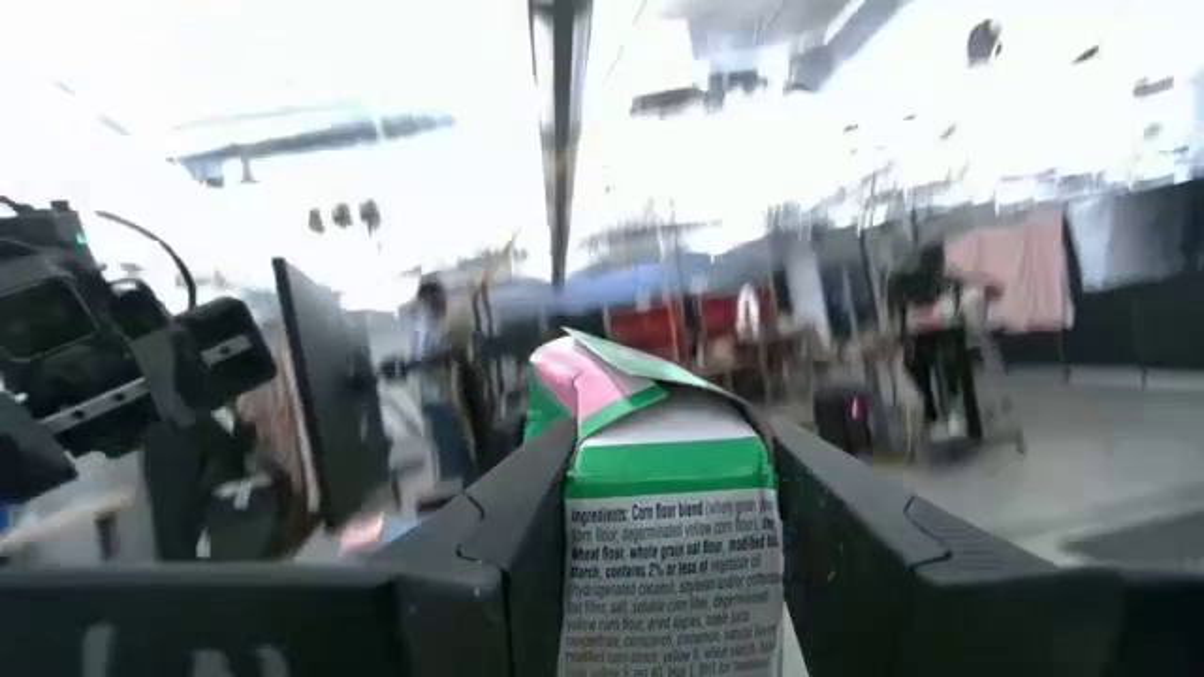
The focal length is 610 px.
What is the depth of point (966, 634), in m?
0.056
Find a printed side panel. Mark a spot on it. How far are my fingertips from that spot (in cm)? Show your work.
Where the fingertips would meet: pixel (668, 446), depth ≈ 10.9 cm
Printed side panel: pixel (668, 548), depth ≈ 8.6 cm
Forward = object depth - fingertip depth = 8.6 - 10.9 = -2.3 cm
Right of the fingertips ≈ -0.2 cm
Down from the fingertips ≈ 1.1 cm
Total distance = sqrt(forward^2 + right^2 + down^2) = sqrt((-2.3)^2 + (-0.2)^2 + 1.1^2) = 2.6 cm
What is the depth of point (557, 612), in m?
0.082
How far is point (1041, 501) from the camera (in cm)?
307.0
